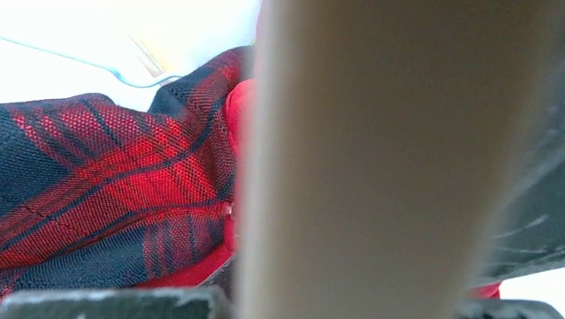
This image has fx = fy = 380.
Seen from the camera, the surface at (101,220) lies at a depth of 0.14 metres.
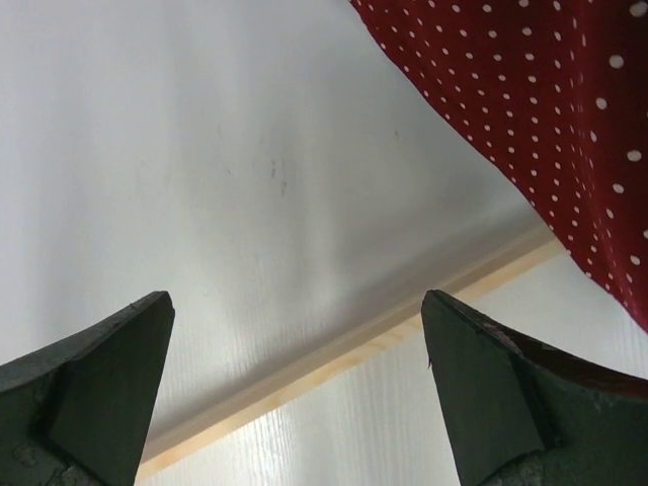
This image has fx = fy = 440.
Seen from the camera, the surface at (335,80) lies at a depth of 0.32 metres.
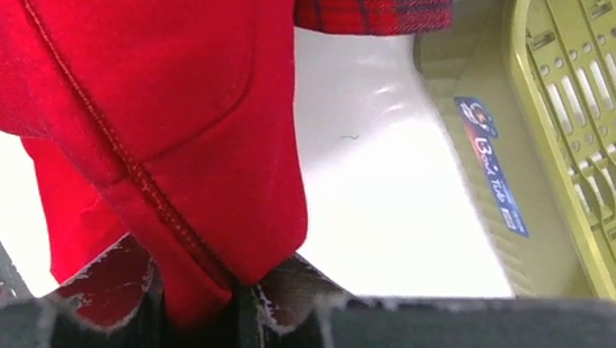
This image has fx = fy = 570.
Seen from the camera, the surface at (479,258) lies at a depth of 0.57 metres.
